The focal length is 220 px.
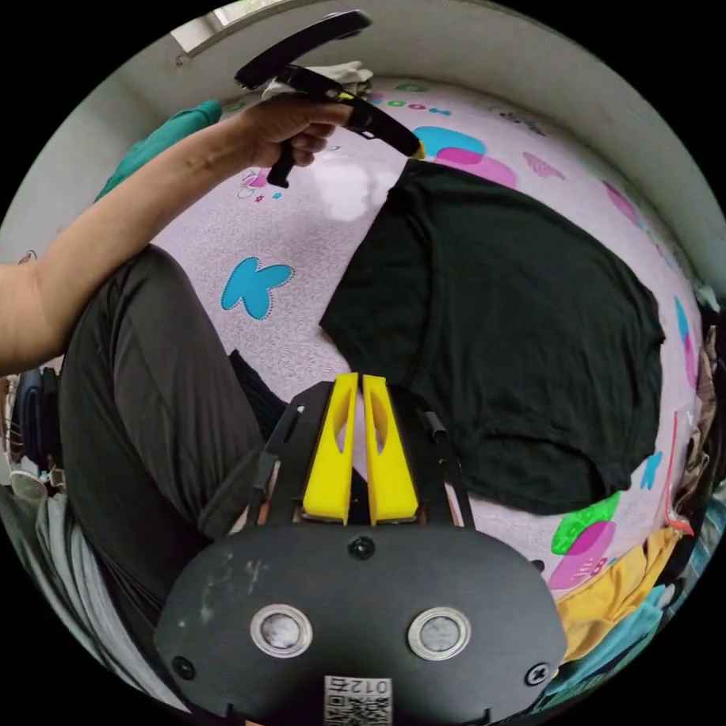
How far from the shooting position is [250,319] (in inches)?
9.70

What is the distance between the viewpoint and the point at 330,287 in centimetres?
24.2

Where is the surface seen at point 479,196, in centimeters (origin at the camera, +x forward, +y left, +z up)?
(22.3, -15.2, 22.1)

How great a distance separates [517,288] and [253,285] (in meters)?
0.318

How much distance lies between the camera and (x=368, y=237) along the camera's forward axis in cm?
24.1

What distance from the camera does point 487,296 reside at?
210 mm

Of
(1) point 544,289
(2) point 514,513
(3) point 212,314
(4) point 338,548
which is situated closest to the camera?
(4) point 338,548

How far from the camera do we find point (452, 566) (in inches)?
1.41

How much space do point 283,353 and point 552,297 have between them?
0.325 meters

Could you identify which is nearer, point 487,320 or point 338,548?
point 338,548

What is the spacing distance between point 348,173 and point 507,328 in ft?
1.060

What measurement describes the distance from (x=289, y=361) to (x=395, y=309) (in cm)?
12.4

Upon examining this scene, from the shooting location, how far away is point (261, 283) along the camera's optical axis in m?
0.254

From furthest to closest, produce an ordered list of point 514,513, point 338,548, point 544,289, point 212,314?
point 212,314 → point 544,289 → point 514,513 → point 338,548

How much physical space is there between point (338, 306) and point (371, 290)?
1.50 inches

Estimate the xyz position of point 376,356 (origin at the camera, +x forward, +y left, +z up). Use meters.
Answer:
(0.218, -0.014, 0.007)

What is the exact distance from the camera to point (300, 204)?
274 millimetres

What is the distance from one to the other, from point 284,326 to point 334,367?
2.99 inches

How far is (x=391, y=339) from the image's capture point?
8.64 inches

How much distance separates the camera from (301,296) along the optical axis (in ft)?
0.801

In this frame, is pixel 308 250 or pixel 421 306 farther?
pixel 308 250

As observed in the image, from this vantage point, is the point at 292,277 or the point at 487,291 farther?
the point at 292,277

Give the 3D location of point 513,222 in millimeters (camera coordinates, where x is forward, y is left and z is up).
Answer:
(219, -196, 186)
